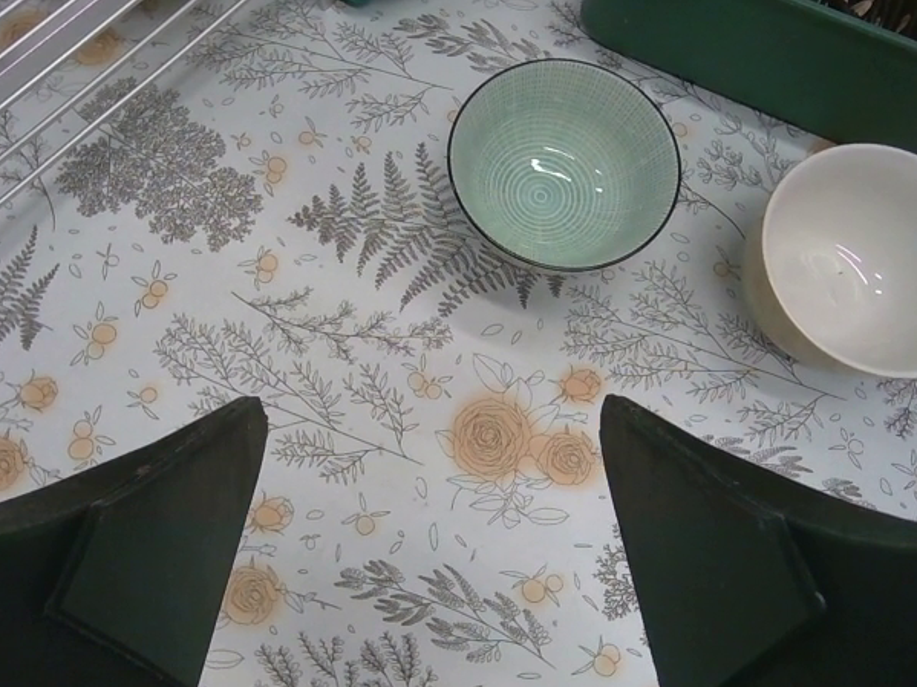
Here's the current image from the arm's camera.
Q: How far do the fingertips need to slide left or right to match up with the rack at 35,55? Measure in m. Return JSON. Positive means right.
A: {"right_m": -0.171}
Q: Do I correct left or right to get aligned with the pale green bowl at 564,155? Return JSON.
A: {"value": "right"}
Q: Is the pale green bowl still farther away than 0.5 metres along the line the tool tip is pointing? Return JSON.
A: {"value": false}
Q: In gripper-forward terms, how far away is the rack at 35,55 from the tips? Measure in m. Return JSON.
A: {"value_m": 0.173}
